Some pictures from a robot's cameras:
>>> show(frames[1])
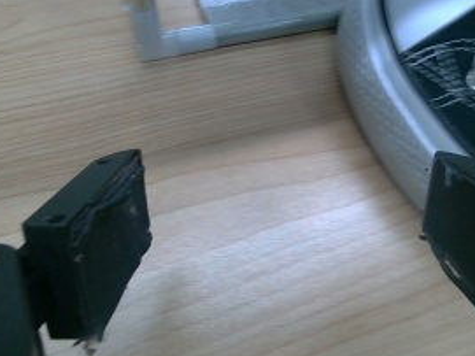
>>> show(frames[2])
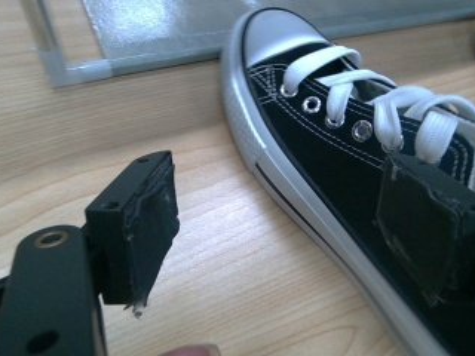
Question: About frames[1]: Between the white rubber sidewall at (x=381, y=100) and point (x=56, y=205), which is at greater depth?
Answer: white rubber sidewall at (x=381, y=100)

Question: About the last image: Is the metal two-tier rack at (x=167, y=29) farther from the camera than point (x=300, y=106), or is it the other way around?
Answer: metal two-tier rack at (x=167, y=29)

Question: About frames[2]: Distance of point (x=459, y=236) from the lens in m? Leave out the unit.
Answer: 0.067

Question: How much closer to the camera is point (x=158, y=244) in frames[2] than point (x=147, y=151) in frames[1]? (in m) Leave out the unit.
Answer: 0.065

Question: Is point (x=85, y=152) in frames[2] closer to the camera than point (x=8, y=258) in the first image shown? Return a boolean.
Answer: False

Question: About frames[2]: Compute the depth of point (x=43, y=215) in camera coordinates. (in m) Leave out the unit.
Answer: 0.161

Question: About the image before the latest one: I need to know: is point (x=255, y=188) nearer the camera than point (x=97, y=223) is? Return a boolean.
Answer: False

